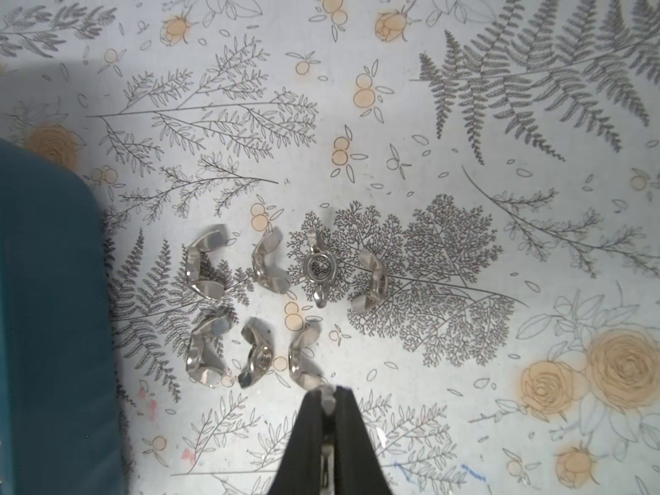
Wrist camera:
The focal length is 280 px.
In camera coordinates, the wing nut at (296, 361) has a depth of 16 cm.
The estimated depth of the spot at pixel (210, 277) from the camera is 17 cm.
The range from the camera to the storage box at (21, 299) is 12 cm.
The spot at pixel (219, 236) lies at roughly 16 cm from the camera.
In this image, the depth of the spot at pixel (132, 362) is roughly 17 cm.
